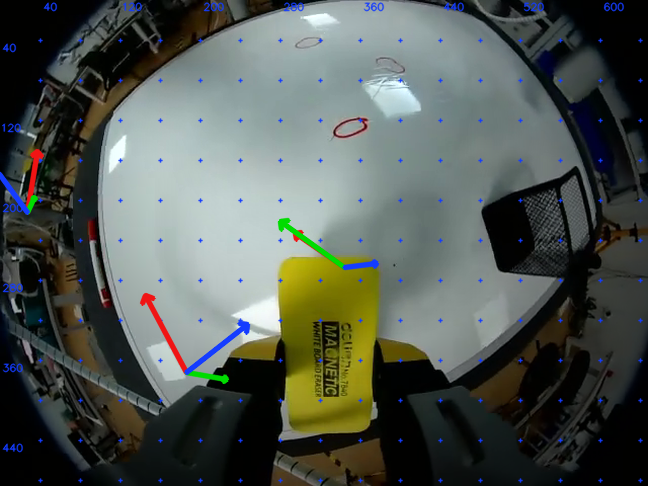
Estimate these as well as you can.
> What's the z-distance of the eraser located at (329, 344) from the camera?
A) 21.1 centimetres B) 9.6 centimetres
B)
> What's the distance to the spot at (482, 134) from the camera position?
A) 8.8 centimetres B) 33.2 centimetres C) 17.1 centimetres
C)
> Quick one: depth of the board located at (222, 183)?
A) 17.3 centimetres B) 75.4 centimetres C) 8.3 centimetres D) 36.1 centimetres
A)
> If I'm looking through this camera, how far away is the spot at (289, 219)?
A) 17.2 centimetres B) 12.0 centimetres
A)
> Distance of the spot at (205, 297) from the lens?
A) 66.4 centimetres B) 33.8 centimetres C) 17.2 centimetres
C)
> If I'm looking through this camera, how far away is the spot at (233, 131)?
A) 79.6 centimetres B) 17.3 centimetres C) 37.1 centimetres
B)
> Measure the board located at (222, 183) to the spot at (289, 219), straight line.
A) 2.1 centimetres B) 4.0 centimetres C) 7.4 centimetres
C)
